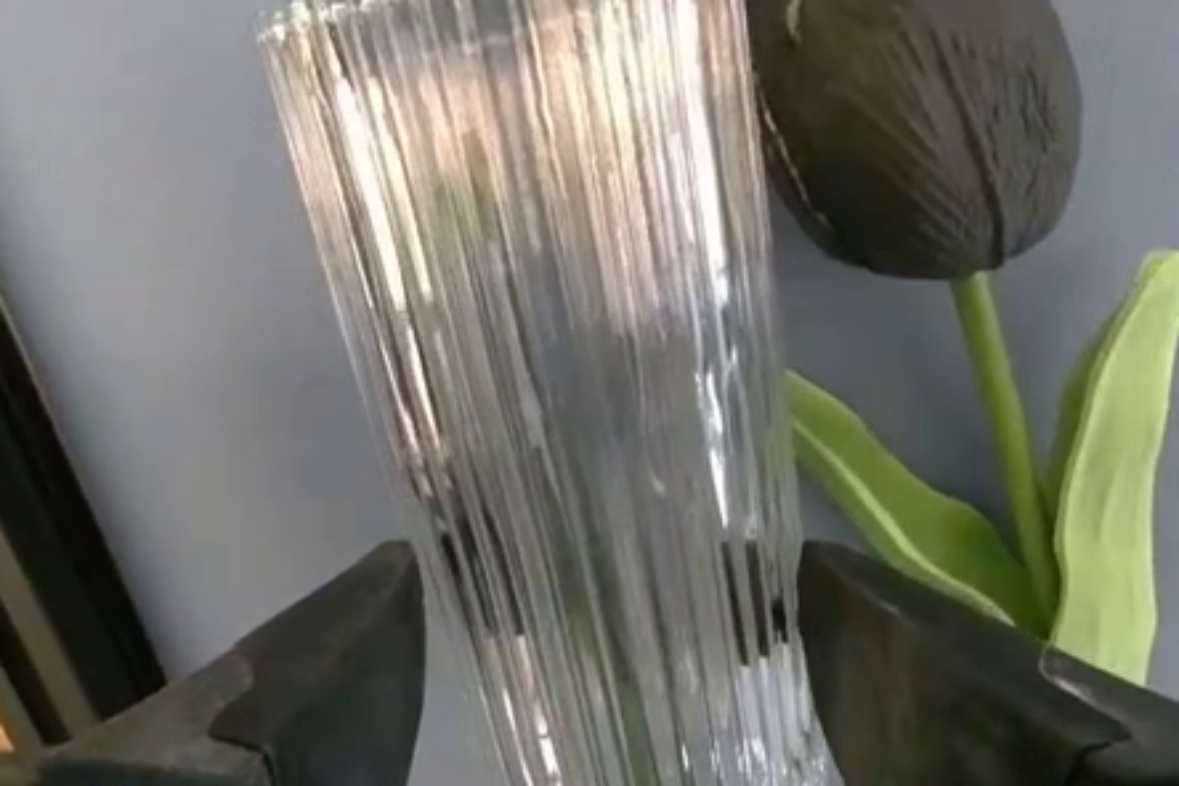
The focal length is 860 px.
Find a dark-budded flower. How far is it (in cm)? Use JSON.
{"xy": [912, 49], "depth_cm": 8.2}
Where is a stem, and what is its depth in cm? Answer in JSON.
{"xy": [978, 309], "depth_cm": 10.6}
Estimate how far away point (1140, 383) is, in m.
0.104
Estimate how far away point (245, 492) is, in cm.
13.8
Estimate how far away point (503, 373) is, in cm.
8.9
